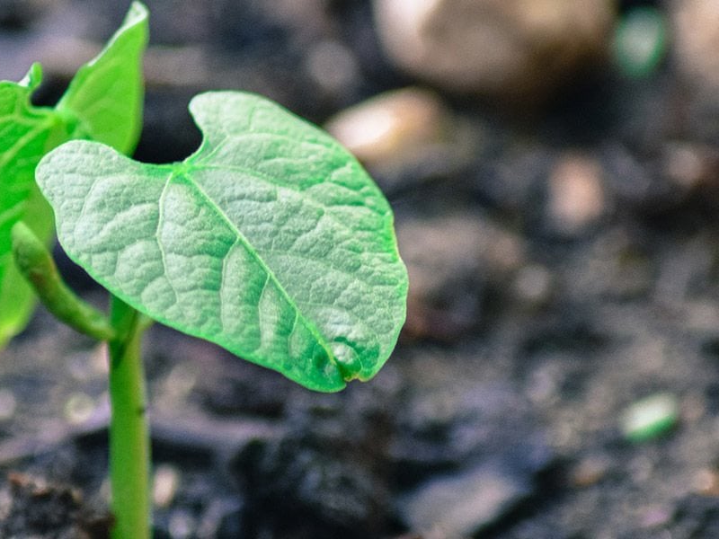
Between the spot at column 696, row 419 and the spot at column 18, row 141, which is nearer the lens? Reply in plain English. The nearer one is the spot at column 18, row 141.
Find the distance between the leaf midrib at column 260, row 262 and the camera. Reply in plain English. Somewhere near 18 cm.
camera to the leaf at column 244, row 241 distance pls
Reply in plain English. The depth is 18 cm.
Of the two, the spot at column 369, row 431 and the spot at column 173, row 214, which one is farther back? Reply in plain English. Probably the spot at column 369, row 431.
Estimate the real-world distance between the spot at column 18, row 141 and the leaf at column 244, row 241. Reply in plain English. Approximately 4 cm.
